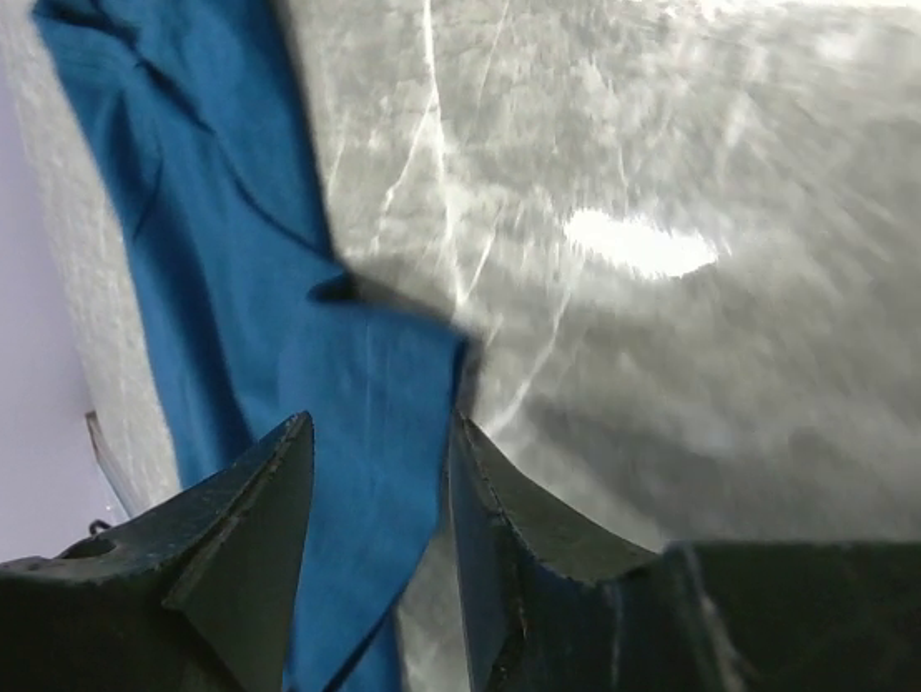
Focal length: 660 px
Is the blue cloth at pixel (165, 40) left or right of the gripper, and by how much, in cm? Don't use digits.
Left eight centimetres.
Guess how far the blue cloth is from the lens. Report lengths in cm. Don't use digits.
Twenty-two centimetres.
